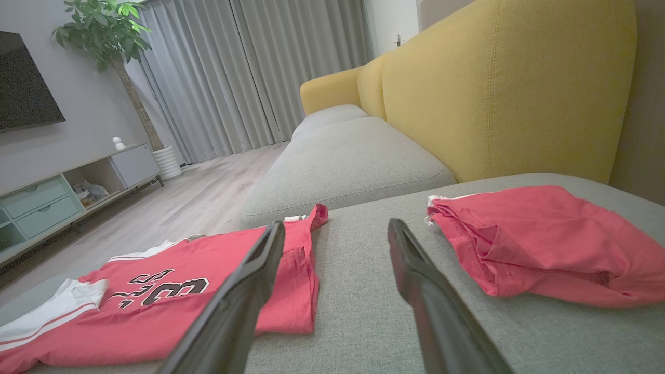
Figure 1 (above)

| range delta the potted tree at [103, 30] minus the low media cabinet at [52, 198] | 65 cm |
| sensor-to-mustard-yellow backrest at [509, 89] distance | 46 cm |
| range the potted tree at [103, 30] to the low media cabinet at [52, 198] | 180 cm |
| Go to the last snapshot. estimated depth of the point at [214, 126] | 356 cm |
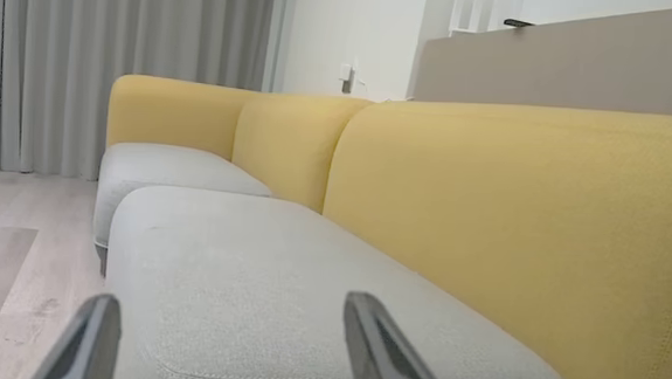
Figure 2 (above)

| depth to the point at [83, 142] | 335 cm |
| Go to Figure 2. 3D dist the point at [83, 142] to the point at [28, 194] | 74 cm |
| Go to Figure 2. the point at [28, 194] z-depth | 269 cm |
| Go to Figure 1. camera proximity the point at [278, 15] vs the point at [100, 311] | the point at [100, 311] |
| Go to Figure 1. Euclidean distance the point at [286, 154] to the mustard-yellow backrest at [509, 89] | 77 cm |
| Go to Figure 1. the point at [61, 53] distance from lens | 224 cm |
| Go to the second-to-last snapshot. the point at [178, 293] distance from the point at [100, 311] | 11 cm |
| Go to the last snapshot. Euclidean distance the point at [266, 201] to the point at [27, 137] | 240 cm |
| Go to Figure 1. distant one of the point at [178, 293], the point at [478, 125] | the point at [478, 125] |
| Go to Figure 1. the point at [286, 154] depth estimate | 104 cm |
